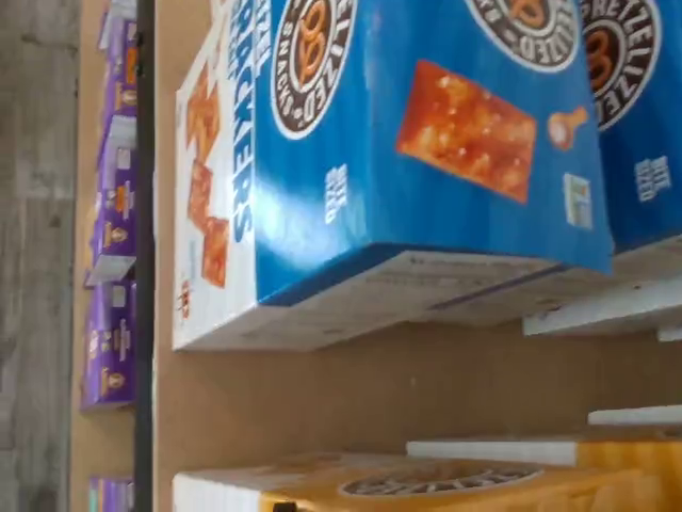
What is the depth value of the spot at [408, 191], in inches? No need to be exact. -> It's about 6 in away.
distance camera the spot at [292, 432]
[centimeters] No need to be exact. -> It's about 34 cm away.
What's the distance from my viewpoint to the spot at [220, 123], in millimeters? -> Looks like 260 mm.
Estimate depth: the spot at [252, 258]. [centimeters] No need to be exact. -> The spot at [252, 258] sits about 21 cm away.
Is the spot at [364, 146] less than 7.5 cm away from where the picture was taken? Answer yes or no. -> no
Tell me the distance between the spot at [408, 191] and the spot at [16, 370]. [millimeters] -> That's roughly 945 mm.
